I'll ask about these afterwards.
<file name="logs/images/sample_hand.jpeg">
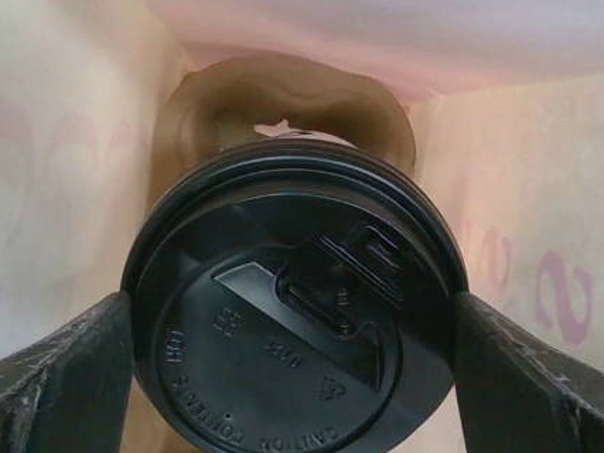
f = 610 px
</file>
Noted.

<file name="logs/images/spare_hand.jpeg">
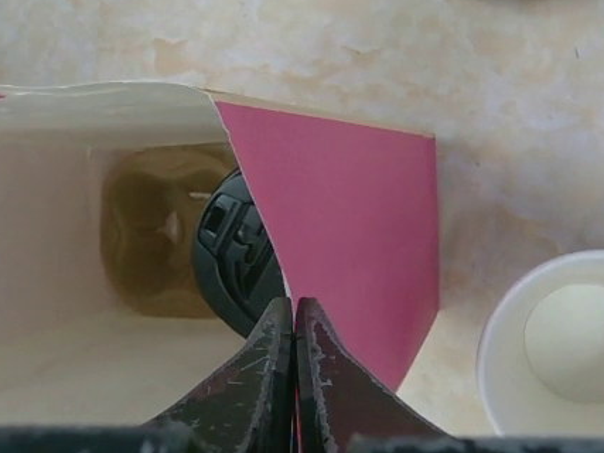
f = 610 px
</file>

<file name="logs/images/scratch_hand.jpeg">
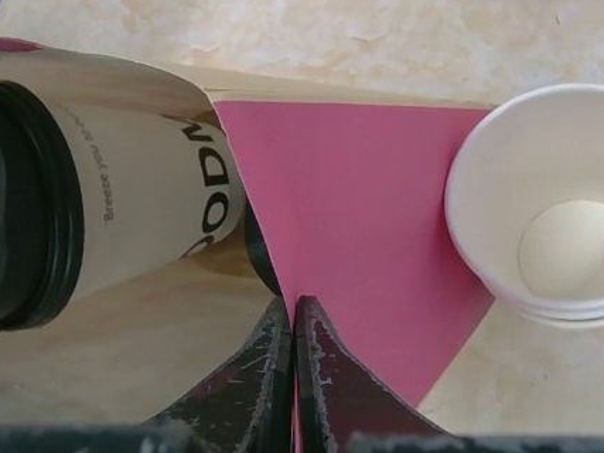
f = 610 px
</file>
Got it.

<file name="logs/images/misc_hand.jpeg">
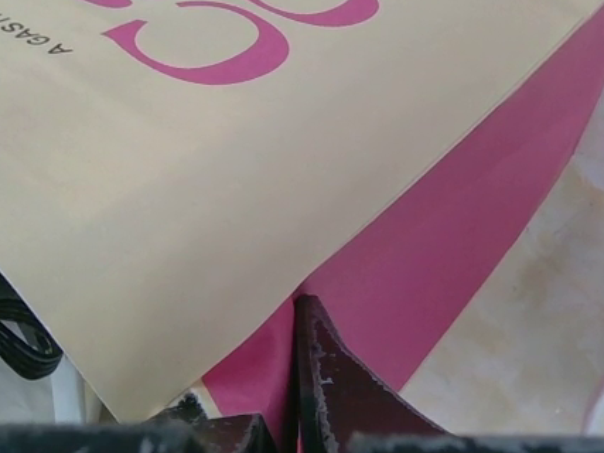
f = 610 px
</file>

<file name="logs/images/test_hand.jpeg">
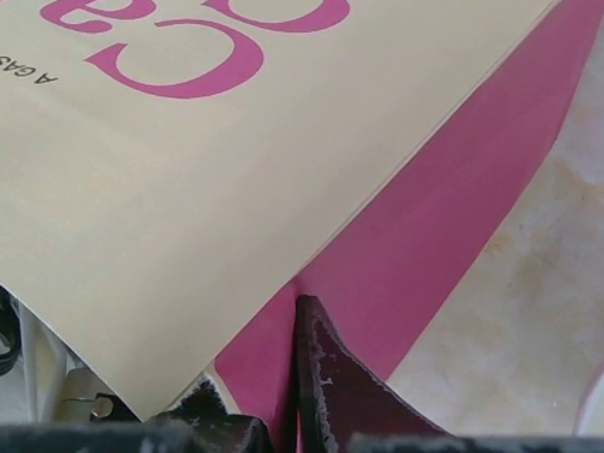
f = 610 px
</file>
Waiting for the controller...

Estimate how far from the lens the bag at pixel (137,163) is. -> It's about 4.8 inches away.
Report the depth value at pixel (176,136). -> Looks like 5.1 inches.
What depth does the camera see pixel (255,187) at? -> 4.7 inches or so.
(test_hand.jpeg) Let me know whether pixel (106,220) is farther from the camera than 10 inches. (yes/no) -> No
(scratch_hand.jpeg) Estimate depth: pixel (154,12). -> 22.4 inches or so.
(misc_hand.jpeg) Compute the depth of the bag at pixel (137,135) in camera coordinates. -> The depth is 5.3 inches.
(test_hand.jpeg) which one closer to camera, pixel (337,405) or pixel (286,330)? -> Pixel (337,405) is closer.
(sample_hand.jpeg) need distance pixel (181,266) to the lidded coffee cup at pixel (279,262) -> ~0.9 inches
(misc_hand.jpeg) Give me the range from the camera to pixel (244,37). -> Pixel (244,37) sits about 6.8 inches away.
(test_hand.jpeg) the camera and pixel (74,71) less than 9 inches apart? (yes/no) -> Yes
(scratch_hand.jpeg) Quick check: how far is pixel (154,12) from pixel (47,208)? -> Straight line: 16.5 inches.
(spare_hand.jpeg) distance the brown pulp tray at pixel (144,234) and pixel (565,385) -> roughly 11.5 inches
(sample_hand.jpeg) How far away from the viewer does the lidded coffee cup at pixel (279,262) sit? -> That's 5.4 inches.
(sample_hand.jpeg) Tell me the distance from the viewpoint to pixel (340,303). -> The depth is 5.4 inches.
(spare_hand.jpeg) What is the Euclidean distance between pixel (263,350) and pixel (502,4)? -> Just about 13.2 inches.
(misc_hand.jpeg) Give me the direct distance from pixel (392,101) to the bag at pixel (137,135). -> I get 2.7 inches.
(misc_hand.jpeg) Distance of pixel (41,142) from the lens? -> It's about 5.1 inches away.
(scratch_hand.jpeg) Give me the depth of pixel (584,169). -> About 12.2 inches.
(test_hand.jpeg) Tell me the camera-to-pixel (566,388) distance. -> Roughly 11.9 inches from the viewpoint.
